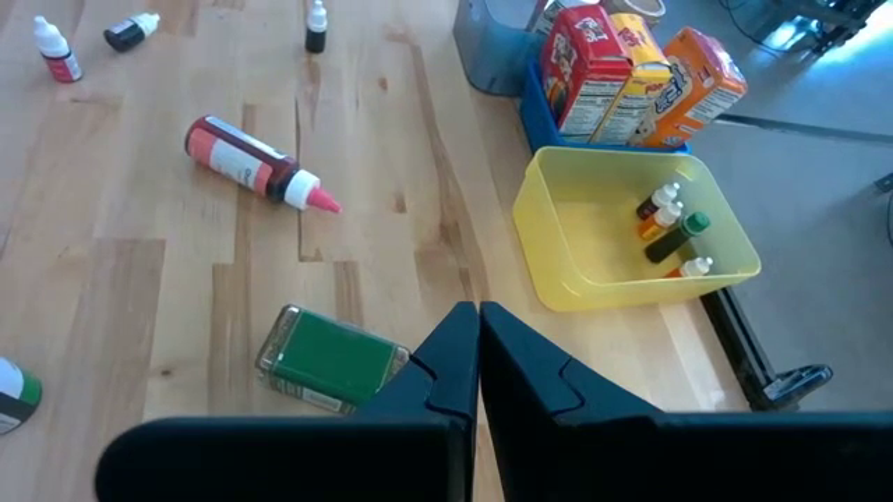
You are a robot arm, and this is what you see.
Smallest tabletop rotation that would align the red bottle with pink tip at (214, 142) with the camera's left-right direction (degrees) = 22
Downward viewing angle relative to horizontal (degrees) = 56
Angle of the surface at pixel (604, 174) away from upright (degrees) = 6
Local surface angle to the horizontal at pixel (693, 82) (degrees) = 78
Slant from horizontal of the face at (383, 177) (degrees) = 0
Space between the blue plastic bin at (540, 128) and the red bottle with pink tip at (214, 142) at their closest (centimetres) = 19.7
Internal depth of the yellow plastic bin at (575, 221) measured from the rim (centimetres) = 6.3
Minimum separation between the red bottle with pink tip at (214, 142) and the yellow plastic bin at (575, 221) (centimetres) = 14.5
